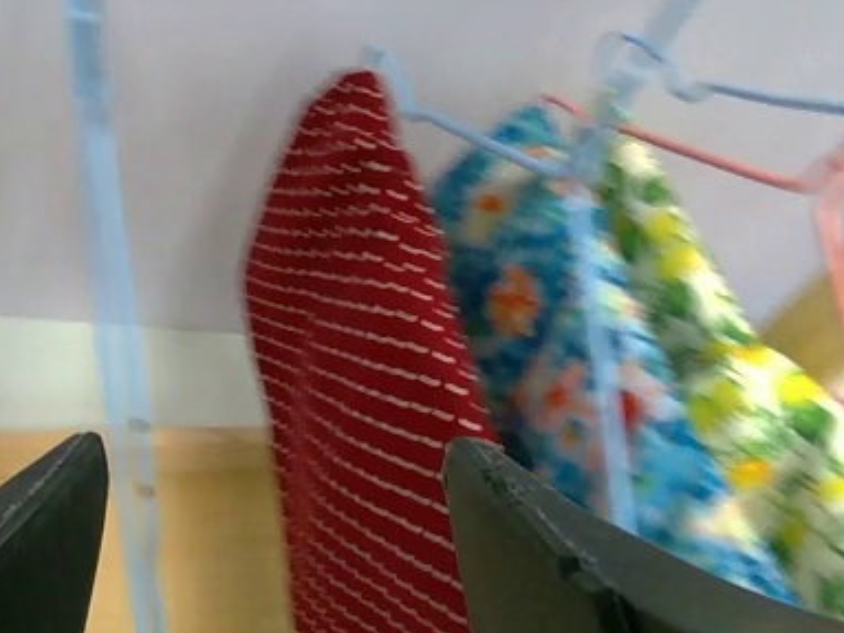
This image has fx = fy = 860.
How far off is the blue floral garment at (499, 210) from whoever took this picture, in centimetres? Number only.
46.7
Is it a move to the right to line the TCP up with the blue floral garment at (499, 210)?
Yep
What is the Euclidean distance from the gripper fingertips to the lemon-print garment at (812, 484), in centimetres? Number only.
33.4
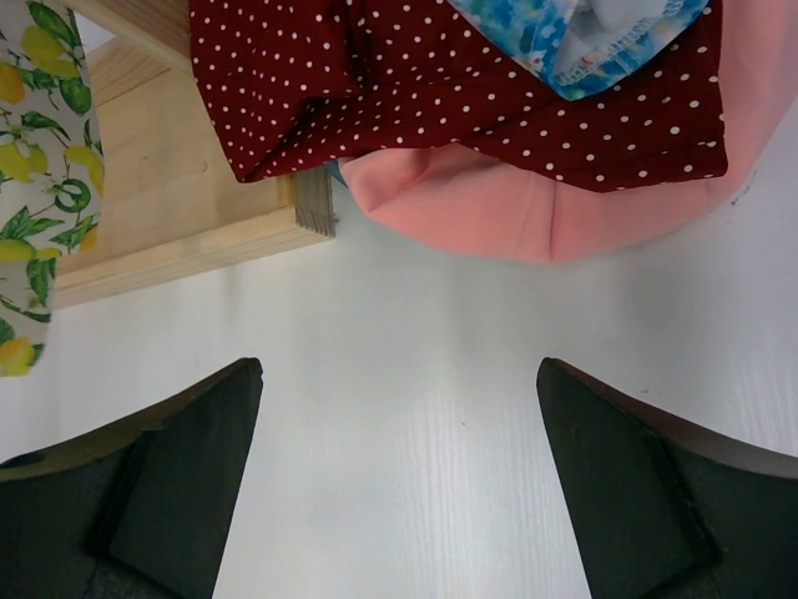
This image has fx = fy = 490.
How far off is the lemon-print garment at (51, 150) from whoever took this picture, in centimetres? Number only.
23.3
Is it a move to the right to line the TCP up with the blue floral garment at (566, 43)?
Yep
